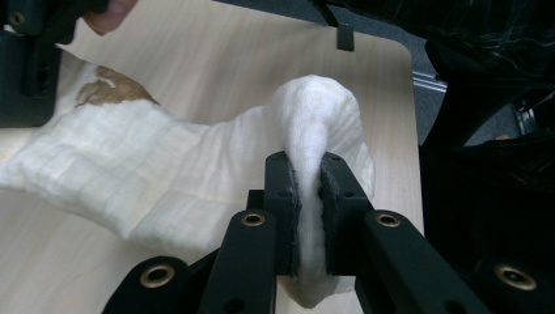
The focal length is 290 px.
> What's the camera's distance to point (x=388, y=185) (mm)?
255 mm
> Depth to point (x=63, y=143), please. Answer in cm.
12.7 cm
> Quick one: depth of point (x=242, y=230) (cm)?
6.7 cm
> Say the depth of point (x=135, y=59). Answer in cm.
29.6 cm
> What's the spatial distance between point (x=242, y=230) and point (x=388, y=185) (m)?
0.216 m
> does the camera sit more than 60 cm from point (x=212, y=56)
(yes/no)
No
